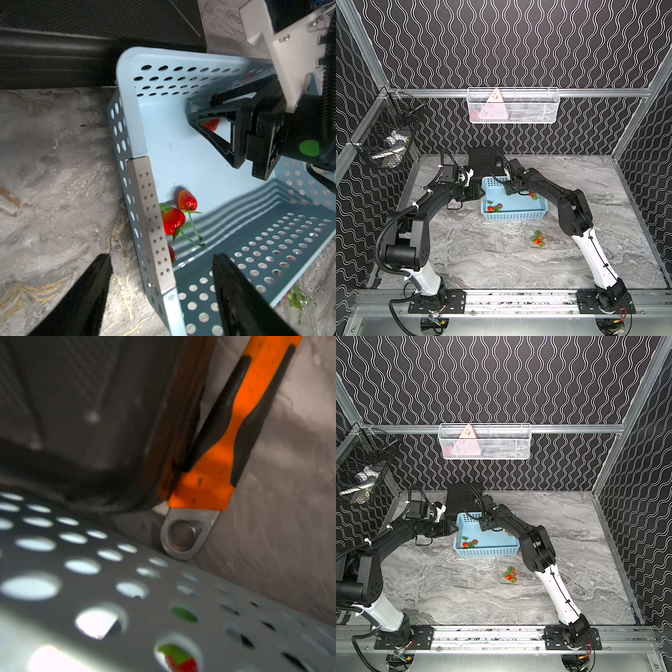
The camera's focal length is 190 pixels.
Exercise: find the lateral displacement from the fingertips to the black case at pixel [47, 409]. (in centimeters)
The arm's lateral step to align the jaws with the black case at pixel [47, 409] is 3.4 centimeters left.

